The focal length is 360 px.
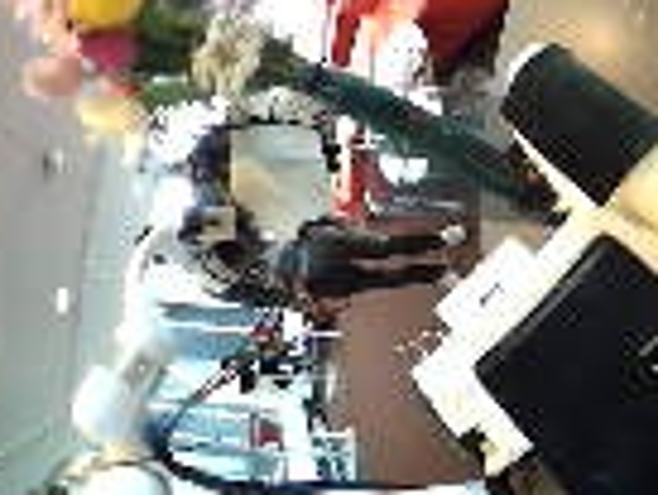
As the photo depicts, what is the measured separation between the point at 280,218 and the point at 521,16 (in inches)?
18.33

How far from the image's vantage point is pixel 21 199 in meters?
1.916

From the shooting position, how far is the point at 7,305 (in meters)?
1.799

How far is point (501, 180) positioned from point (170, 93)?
0.297 metres

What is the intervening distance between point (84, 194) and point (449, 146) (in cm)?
335.8

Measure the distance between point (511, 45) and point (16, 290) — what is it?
9.172 ft

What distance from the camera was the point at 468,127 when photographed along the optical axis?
0.879 feet

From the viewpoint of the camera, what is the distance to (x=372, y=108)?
26.0cm

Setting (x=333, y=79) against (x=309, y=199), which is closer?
(x=333, y=79)

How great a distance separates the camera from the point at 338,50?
157.97 inches

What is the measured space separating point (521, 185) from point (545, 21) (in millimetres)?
294

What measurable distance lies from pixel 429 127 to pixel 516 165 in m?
0.082

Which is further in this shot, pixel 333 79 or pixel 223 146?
pixel 223 146

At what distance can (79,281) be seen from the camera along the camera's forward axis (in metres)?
2.726

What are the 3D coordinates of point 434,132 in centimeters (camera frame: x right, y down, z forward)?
(8.3, -8.6, 26.5)

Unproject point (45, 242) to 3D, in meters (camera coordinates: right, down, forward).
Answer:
(-2.057, 0.063, 2.225)

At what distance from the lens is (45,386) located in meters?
2.174

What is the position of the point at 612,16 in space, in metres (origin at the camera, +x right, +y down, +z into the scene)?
(0.317, -0.227, 0.280)

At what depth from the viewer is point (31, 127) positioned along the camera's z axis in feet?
6.306

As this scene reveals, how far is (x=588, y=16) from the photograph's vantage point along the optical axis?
1.026 ft
